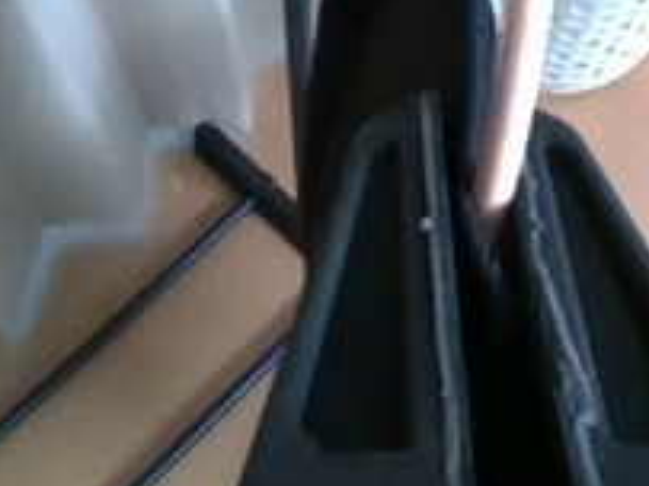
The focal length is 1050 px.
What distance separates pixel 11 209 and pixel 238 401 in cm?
34.9

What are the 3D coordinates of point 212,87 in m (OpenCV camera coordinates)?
(-0.135, -0.190, 1.260)

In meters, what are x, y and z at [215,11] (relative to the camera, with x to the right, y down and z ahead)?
(-0.116, -0.250, 1.104)

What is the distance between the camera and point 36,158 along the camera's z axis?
1089 mm

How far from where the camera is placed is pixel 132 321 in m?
1.311

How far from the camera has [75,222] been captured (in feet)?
4.249

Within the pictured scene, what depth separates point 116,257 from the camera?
1.347 metres

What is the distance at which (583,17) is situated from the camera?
118.6 cm

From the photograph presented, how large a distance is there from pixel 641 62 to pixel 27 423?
0.971m

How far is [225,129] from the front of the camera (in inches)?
53.94

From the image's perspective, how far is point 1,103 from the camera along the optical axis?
956 millimetres

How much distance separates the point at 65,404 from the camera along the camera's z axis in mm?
1278

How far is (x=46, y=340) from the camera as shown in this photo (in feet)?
4.291

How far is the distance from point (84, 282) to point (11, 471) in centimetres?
24.2

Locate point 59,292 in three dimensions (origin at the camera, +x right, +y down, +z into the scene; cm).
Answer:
(-33.3, 6.0, 133.1)
